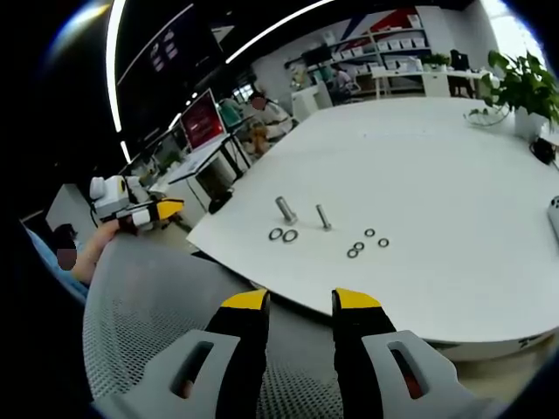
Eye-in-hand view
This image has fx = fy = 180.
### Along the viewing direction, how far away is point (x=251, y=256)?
39.4 cm.

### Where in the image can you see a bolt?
(x=323, y=217)

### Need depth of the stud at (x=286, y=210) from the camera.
That's 40.4 cm.

